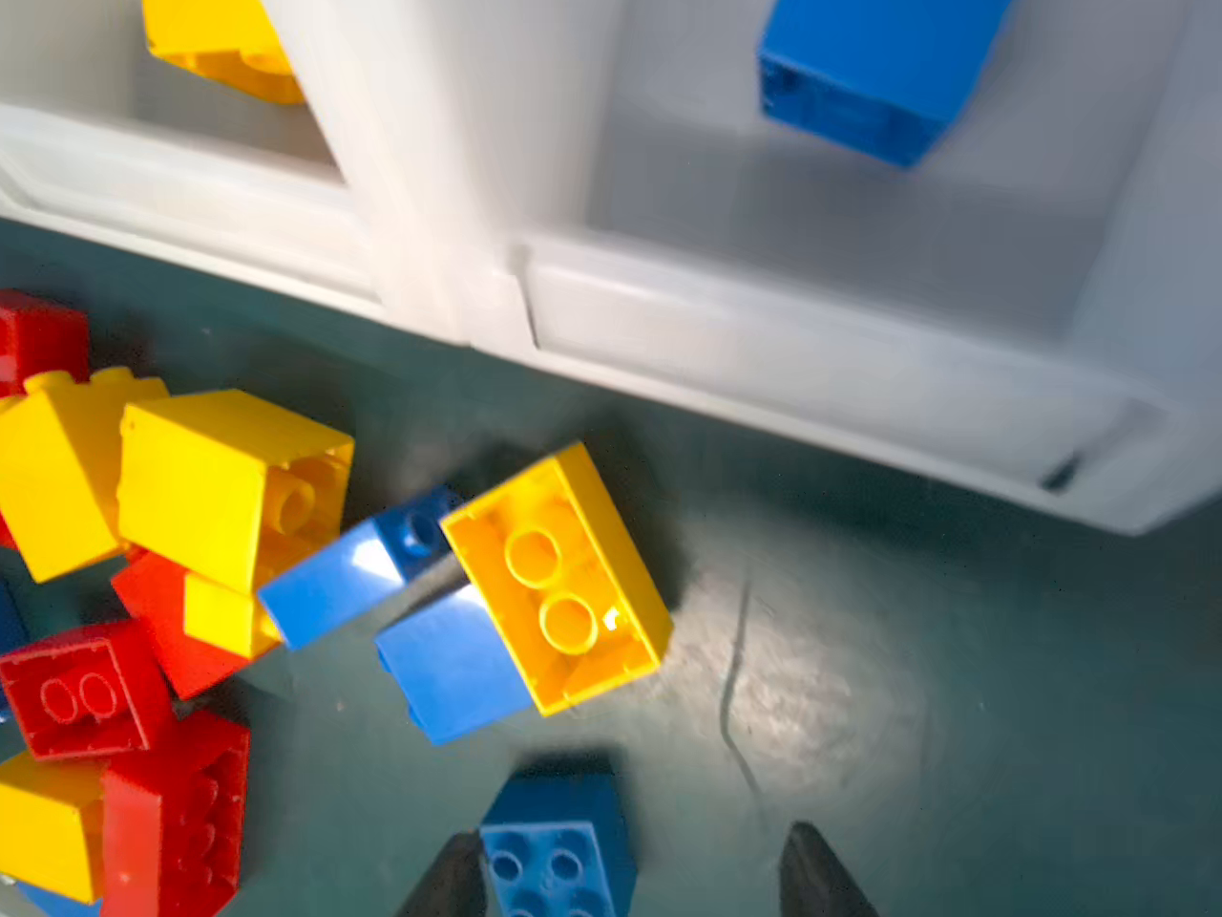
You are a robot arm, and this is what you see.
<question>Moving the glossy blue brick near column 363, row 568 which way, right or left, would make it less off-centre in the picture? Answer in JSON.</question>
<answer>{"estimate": "right"}</answer>
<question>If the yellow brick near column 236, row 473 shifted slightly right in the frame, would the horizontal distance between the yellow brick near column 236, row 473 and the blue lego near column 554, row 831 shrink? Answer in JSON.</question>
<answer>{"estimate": "yes"}</answer>
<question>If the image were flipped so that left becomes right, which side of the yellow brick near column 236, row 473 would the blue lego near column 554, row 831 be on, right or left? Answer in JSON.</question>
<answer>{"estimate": "left"}</answer>
